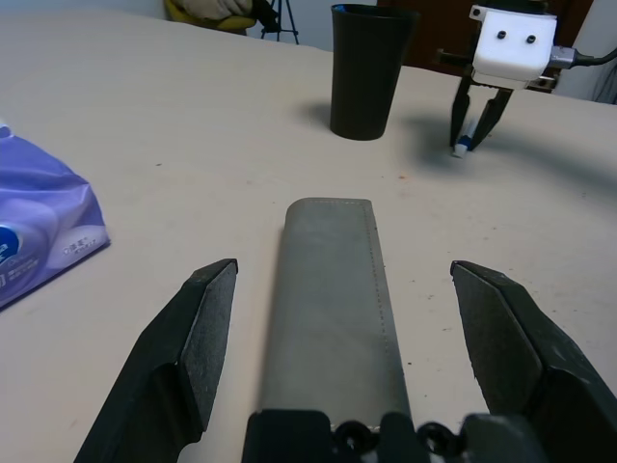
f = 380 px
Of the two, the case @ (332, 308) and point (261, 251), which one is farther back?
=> point (261, 251)
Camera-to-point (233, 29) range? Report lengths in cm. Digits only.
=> 154.0
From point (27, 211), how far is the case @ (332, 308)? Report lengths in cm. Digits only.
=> 15.5
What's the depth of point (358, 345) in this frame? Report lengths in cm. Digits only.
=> 15.7
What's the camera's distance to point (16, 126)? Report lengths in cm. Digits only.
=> 35.9
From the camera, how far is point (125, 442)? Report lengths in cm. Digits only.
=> 6.1
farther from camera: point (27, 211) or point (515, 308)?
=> point (27, 211)
